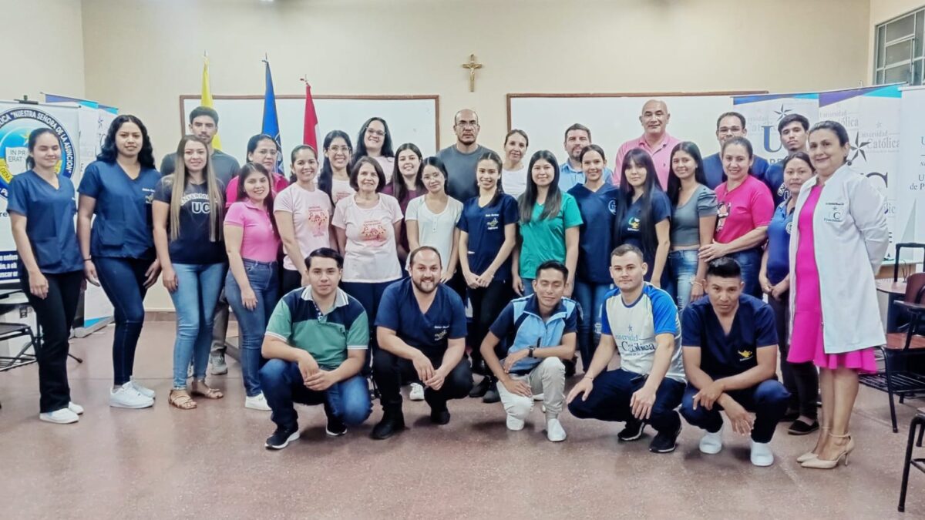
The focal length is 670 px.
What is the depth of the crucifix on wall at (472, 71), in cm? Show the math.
Edges: (472, 53), (471, 92)
Actual span ≈ 36.9 cm
Span in the image = √((472 − 471)² + (92 − 53)²) = 39 px
Distance from the camera = focal length × actual span ÷ span in the image = 670 × 36.9 ÷ 39 = 633.9 cm
